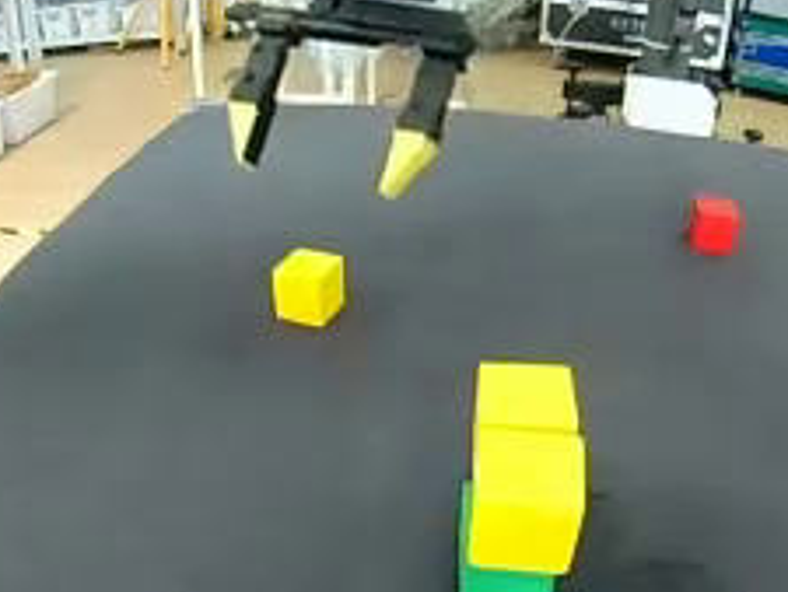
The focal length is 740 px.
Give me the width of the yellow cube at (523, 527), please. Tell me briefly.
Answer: The true width of the yellow cube at (523, 527) is 3.0 centimetres.
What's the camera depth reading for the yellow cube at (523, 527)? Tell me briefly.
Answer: The yellow cube at (523, 527) is at a depth of 20.3 centimetres.
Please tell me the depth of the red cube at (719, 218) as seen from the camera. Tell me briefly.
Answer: The z-distance from the camera to the red cube at (719, 218) is 49.3 centimetres.
